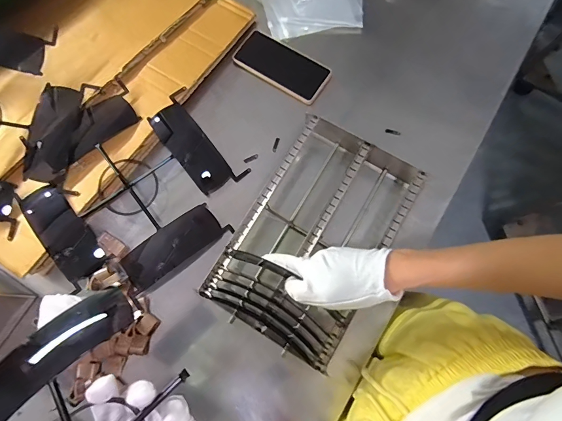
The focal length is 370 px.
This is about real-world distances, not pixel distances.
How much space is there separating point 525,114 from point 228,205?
1.517m

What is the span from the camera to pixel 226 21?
0.639 m

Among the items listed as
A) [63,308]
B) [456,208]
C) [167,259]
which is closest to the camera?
[63,308]

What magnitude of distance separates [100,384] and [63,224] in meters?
0.439

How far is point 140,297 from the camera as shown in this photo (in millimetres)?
527

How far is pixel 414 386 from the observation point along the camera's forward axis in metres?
0.379

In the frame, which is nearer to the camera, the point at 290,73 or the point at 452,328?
the point at 452,328

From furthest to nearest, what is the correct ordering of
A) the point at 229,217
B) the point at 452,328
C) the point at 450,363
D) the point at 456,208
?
the point at 456,208 → the point at 229,217 → the point at 452,328 → the point at 450,363

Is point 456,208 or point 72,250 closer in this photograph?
point 72,250

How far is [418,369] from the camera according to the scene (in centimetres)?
38.9

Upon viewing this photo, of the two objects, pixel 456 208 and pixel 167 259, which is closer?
pixel 167 259

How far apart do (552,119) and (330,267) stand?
5.217 ft

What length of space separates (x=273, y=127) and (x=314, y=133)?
69 mm

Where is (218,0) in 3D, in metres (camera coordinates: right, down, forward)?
(-0.111, -0.374, 0.649)

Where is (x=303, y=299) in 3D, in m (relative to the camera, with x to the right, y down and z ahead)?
(0.023, 0.094, 0.389)

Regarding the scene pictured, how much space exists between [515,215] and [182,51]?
134.9 cm

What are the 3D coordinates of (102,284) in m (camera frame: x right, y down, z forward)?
(-0.263, 0.108, 0.533)

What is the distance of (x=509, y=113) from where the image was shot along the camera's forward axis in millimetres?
1572

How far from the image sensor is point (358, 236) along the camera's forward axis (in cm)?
57.2

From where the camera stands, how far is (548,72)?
1496 mm

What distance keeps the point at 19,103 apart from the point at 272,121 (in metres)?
0.426

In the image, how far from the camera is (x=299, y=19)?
649 mm

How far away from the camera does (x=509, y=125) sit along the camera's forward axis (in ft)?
5.206
